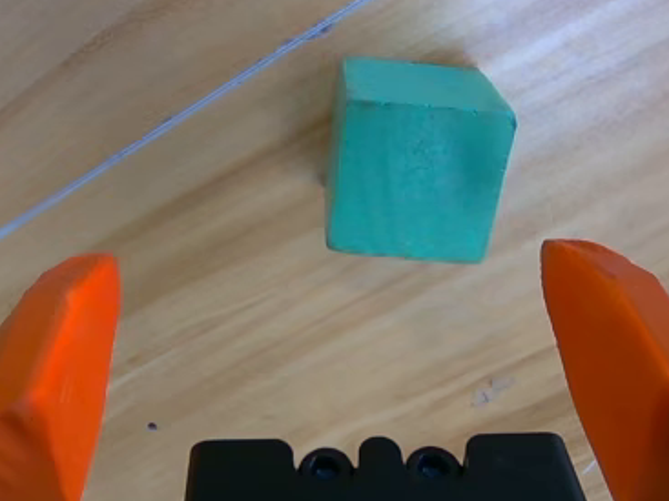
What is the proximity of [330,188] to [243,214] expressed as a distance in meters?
0.045

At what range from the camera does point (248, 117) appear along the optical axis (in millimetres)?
207

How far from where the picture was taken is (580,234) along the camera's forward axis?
22.8 centimetres

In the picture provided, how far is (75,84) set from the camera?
0.200 metres

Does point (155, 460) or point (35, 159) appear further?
point (155, 460)

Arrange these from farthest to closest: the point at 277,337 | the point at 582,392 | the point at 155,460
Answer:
the point at 155,460, the point at 277,337, the point at 582,392

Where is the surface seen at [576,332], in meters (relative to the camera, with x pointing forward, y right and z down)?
(0.127, 0.042, 0.014)

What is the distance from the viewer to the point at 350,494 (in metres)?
0.073

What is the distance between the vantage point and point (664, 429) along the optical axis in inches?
3.93

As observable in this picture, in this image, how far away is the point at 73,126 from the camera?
206mm

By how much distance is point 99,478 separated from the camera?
274mm

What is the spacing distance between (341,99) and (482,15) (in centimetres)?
5.1

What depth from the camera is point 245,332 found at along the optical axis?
0.243 m

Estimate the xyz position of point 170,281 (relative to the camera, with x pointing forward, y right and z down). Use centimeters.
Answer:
(23.2, -5.4, 1.0)

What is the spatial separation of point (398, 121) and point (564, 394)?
0.138 m

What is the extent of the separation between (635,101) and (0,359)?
0.181 meters

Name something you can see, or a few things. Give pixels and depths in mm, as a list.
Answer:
- green cube (416, 157): 171 mm

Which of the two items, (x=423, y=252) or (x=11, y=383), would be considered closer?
(x=11, y=383)
